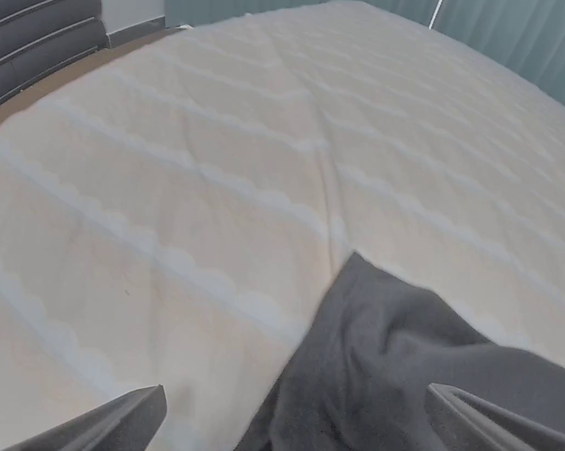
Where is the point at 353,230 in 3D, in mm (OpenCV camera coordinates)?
(50, 3, 199)

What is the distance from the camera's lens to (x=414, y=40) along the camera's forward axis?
65.4 cm

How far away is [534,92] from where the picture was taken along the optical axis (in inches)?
27.51

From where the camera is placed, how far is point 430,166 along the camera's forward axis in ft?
0.874

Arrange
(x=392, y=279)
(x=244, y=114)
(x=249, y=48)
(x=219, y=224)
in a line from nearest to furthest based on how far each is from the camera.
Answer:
(x=392, y=279) → (x=219, y=224) → (x=244, y=114) → (x=249, y=48)

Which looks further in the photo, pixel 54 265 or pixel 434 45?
pixel 434 45

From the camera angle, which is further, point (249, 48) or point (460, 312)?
point (249, 48)

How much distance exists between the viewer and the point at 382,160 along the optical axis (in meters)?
0.256

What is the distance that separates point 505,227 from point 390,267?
153mm

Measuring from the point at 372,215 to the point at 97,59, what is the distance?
1886mm

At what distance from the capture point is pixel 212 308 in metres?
0.150

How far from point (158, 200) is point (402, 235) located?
7.08 inches

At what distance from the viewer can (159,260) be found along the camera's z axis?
163 mm

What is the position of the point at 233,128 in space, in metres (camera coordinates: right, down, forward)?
(-0.045, -0.091, 0.260)

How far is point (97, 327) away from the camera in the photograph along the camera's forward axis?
5.21 inches

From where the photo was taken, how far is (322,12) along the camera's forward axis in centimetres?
67.9

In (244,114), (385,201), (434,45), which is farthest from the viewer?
(434,45)

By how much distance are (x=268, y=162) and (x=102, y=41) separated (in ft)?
6.301

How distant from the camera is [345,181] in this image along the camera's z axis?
0.230 metres

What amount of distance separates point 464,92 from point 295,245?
0.493 m

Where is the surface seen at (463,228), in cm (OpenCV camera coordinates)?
(15.6, 0.0, 22.0)

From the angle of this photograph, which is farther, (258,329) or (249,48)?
(249,48)

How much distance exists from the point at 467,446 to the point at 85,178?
10.62 inches
